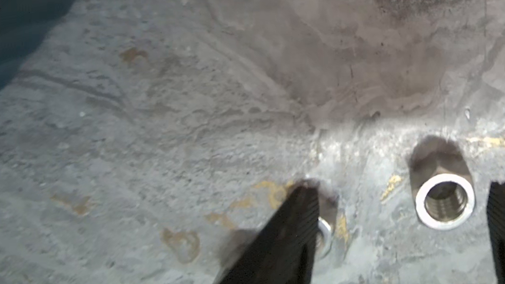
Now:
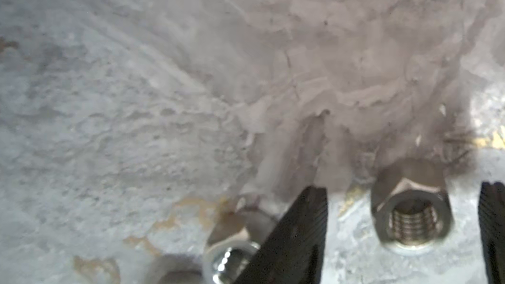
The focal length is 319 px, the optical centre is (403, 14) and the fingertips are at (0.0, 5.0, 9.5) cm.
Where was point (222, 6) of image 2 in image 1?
[305, 29]
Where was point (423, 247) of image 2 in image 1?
[448, 228]
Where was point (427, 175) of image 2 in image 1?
[455, 166]
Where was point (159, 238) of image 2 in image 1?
[235, 215]
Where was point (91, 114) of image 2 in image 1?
[194, 110]
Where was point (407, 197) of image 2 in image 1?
[439, 183]
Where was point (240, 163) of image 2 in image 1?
[307, 153]
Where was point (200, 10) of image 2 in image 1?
[288, 31]
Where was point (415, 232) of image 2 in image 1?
[441, 215]
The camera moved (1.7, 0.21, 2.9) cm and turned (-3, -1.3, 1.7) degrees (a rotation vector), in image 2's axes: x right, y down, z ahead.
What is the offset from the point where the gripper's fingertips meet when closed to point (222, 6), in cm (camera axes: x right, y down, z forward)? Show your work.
Same point in image 1: (305, 29)
Lens distortion: small
With the camera's turn undone = (305, 29) rotated by (3, 1.3, -1.7) degrees = (313, 15)
Disparity in x = 313 - 222 = 91 px
Pixels from centre = 313 - 403 = -90 px
Depth = (focal length × move right - pixels from centre × move ahead) / disparity = (319 × 1.7 - (-90) × 2.9) / 91 = (542.3 - (-261)) / 91 = 803.3 / 91 = 8.8 cm
Right of the camera = (x - centre x) × depth / focal length = (222 - 403) × 8.8 / 319 = -5.0 cm
Down from the camera = (y - centre y) × depth / focal length = (6 - 14) × 8.8 / 319 = -0.2 cm
From the fingertips = (right, down, depth) - fingertips = (-5.0, -0.2, 8.8) - (0.0, 5.0, 9.5) = (-5.0, -5.2, -0.7) cm
Between the fingers? no
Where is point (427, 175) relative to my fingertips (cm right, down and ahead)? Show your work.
Same point in image 1: (455, 166)
Lens distortion: small
With the camera's turn undone = (455, 166) rotated by (3, 1.3, -1.7) degrees = (465, 145)
Disparity in x = 465 - 427 = 38 px
Pixels from centre = 465 - 403 = 62 px
Depth = (focal length × move right - pixels from centre × move ahead) / disparity = (319 × 1.7 - 62 × 2.9) / 38 = (542.3 - 179.8) / 38 = 362.5 / 38 = 9.5 cm
Right of the camera ≈ 0.7 cm
Down from the camera ≈ 4.5 cm
From the fingertips = (right, down, depth) - fingertips = (0.7, 4.5, 9.5) - (0.0, 5.0, 9.5) = (0.7, -0.5, 0.0) cm
Between the fingers? yes
